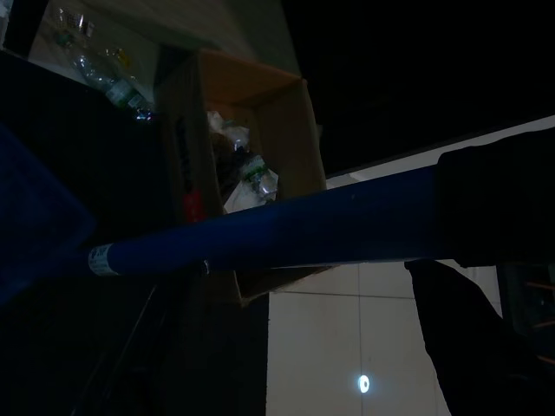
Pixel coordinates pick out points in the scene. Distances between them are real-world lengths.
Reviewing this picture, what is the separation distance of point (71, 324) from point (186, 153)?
0.952 ft

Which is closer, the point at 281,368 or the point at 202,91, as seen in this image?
the point at 202,91

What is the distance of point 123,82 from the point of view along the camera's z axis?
544mm

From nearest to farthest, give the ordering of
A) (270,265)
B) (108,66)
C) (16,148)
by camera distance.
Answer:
(270,265) < (16,148) < (108,66)

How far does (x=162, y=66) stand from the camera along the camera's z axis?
0.644m

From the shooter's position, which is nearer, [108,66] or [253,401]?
[108,66]

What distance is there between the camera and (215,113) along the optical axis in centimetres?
67.8

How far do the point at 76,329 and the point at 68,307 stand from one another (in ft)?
0.108

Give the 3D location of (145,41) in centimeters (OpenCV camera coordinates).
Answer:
(-23.4, -28.6, 62.5)

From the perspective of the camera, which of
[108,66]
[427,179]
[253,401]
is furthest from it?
[253,401]

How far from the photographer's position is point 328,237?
100mm

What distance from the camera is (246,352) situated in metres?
0.696

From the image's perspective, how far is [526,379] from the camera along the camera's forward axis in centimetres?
6.4

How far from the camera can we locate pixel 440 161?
8.1 centimetres

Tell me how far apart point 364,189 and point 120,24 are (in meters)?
0.652

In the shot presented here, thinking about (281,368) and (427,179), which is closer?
(427,179)

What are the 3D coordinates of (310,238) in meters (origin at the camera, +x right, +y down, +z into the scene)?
(0.010, 0.011, 0.104)

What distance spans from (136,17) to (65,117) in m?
0.238

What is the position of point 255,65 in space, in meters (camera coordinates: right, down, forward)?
(-0.036, -0.235, 0.605)

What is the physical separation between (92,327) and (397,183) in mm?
528

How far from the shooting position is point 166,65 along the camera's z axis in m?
0.650

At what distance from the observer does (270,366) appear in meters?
0.746

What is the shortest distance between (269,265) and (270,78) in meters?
0.598
